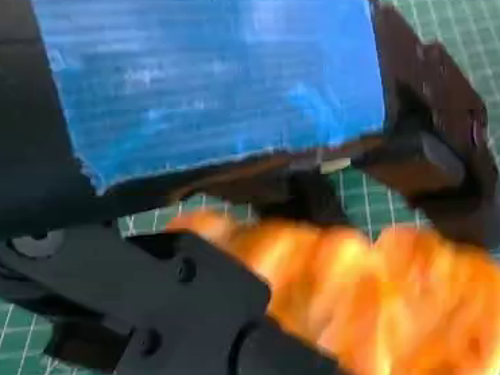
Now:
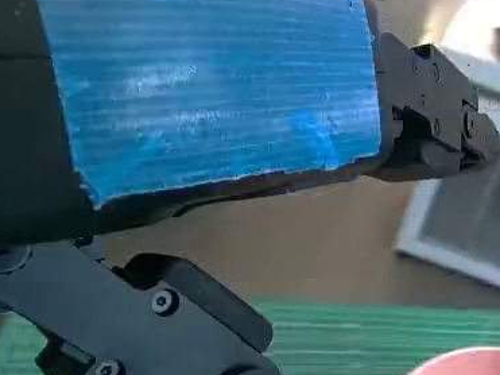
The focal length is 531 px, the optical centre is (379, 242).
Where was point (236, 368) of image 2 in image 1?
on the gripper
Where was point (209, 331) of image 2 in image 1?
on the gripper
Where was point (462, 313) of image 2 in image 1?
out of view
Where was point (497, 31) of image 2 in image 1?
out of view
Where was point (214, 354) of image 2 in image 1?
on the gripper
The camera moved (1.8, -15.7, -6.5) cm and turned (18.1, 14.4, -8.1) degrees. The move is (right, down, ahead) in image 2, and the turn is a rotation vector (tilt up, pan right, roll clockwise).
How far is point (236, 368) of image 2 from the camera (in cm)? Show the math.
In image 1: it moves with the camera, so can't triangulate
Estimated depth: about 9.0 cm
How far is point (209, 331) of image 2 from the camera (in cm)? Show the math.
In image 1: it moves with the camera, so can't triangulate
Estimated depth: about 8.7 cm
